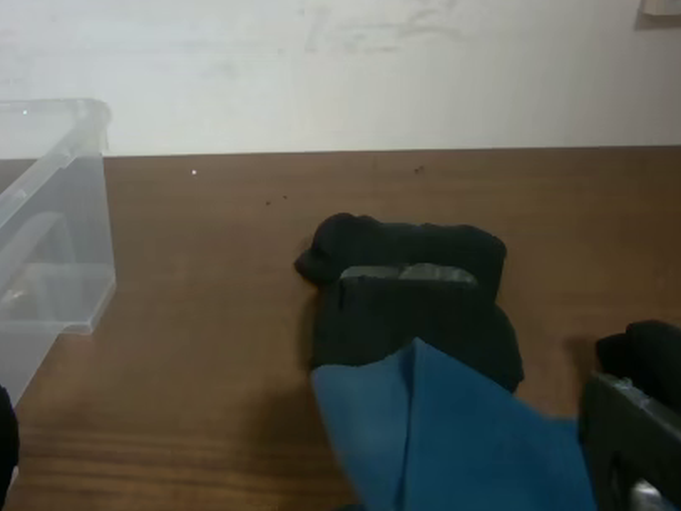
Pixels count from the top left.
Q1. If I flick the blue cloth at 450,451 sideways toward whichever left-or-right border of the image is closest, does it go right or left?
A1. right

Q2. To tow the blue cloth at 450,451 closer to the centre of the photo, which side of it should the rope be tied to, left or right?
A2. left

